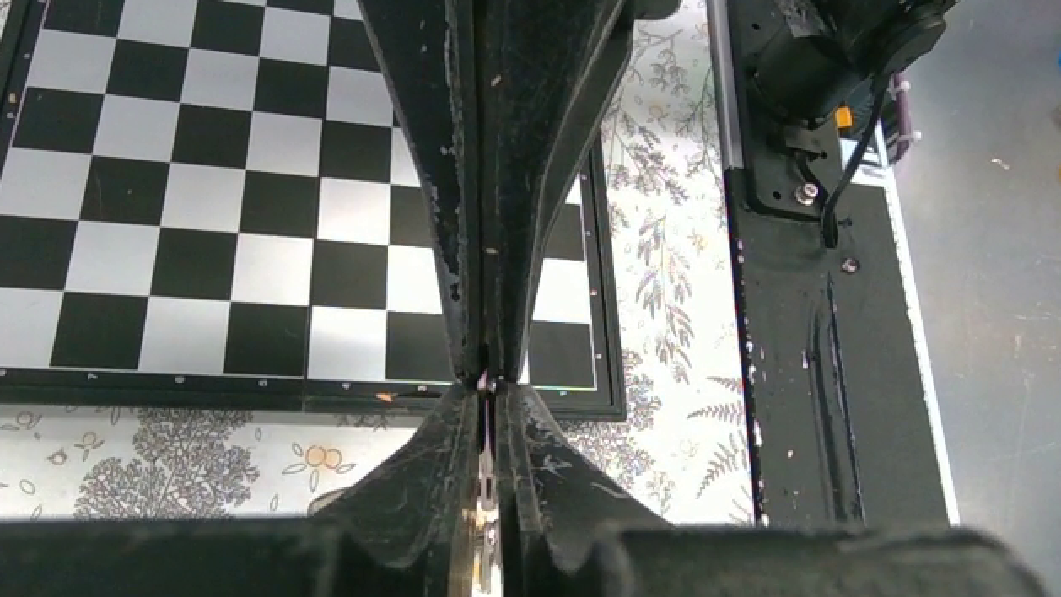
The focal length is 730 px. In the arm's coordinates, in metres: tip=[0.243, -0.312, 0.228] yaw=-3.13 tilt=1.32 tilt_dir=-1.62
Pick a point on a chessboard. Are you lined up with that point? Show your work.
Chessboard: pixel (188, 257)
Going straight down, the gripper lands at: (495, 399)
Offset right in the image ≈ -0.109 m
Offset up in the image ≈ 0.119 m
Image right, in the arm's axes = (cos(yaw), sin(yaw)) = (cos(-3.13), sin(-3.13)) = (-1.000, -0.012)
Image up, in the arm's axes = (-sin(yaw), cos(yaw)) = (0.012, -1.000)
Move = offset right × image right + offset up × image up = -0.109 × (-1.000, -0.012) + 0.119 × (0.012, -1.000) = (0.110, -0.118) m
Goal = tip + move = (0.243, -0.312) + (0.110, -0.118) = (0.353, -0.430) m
Distance to move = √(0.110² + (-0.118)²) = 0.161 m
Lined up (within 0.02 m)? 0.161 ≥ 0.02, so no
